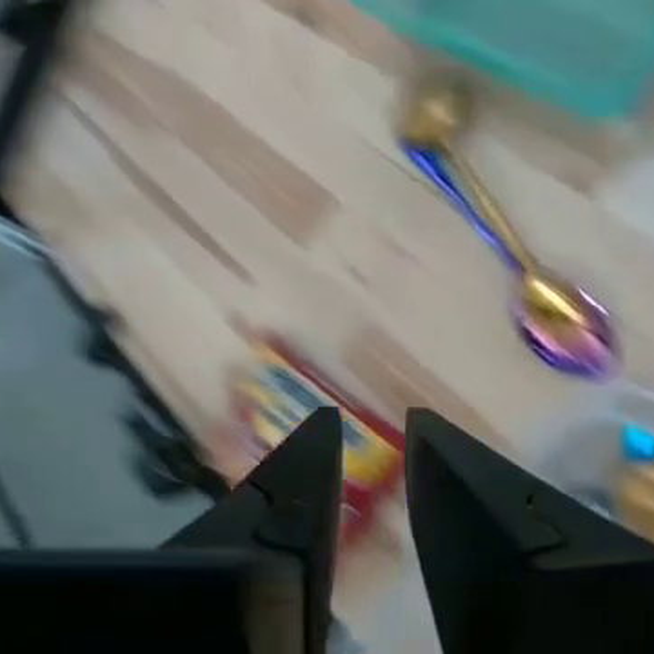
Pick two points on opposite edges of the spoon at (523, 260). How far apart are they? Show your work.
Physical size: about 21.0 cm
Endpoints: (419, 93), (596, 376)
Size in the image = sqrt((596 - 419)^2 + (376 - 93)^2) = 334 px
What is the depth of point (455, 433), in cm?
9.4
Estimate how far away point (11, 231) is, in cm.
63.2
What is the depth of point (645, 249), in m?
0.321
